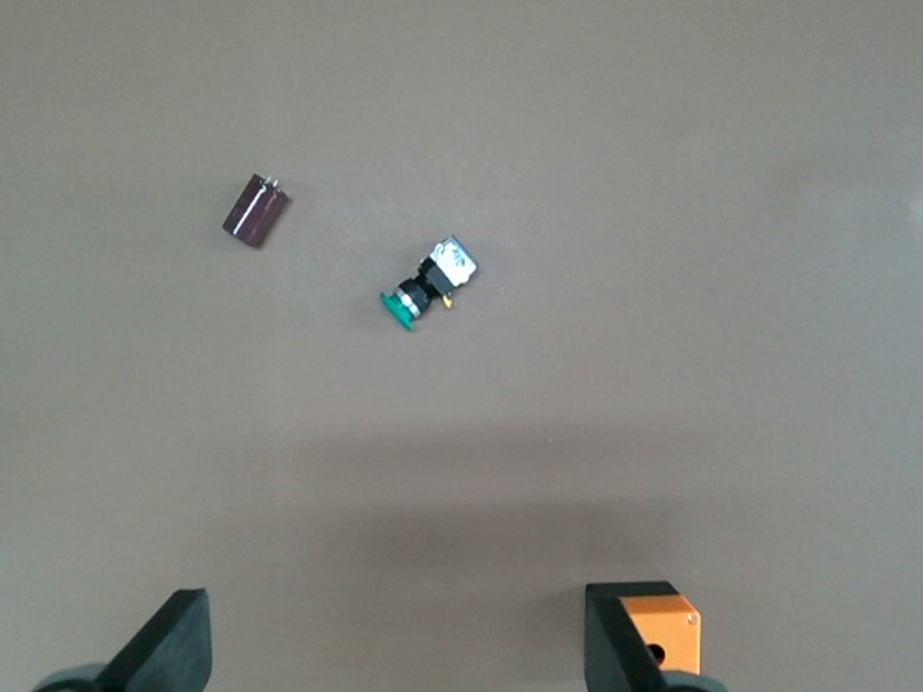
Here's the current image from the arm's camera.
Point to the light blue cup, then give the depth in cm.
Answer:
light blue cup not found
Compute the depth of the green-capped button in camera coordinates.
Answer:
51.4 centimetres
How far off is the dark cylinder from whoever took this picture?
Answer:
50.7 centimetres
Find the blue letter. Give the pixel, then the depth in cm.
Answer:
not in view
